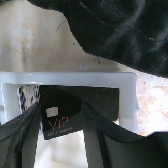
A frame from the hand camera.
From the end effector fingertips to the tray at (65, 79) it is 4 cm.
